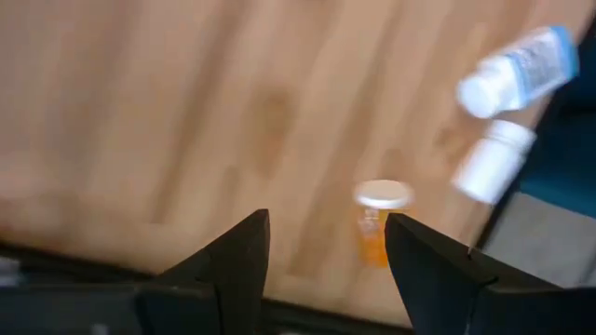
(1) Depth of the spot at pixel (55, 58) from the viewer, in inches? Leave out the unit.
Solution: 8.4
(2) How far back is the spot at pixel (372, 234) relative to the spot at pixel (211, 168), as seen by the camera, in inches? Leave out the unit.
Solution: 1.9
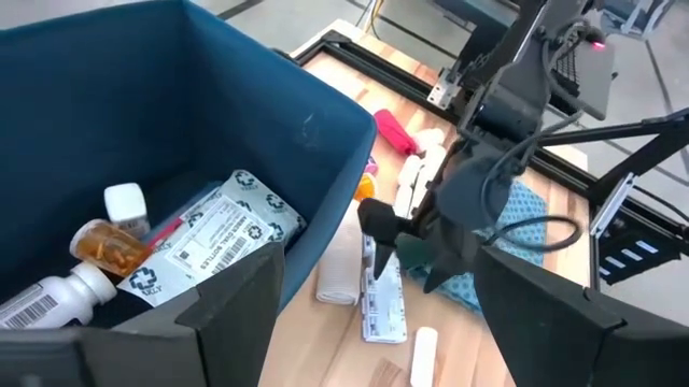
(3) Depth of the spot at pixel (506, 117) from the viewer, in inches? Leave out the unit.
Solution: 13.4
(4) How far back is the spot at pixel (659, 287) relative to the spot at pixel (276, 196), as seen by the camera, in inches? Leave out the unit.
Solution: 54.9
